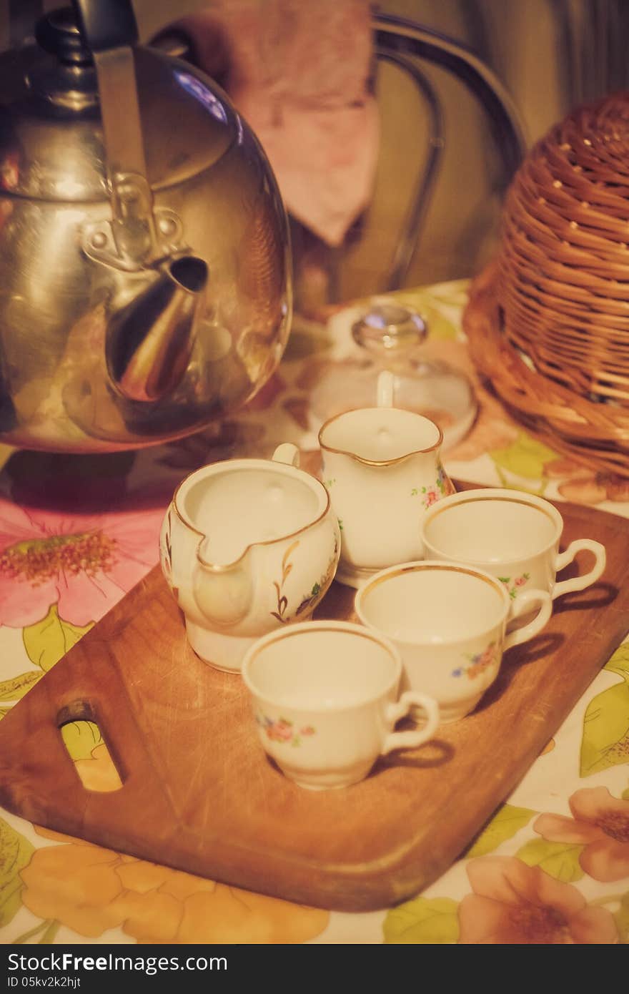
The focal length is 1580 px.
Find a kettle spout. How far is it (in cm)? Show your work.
Position in the image: (157, 331)
Endpoints: (126, 395), (194, 255)
Size in pixels = √((194 - 126)² + (395 - 255)²) = 156 px
Real size ≈ 8.0 cm
Depth = focal length · real size / size in pixels = 1580 · 8.0 / 156 = 81.0 cm
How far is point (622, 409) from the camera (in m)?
0.93
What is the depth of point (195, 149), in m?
0.83
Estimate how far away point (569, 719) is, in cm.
79.7
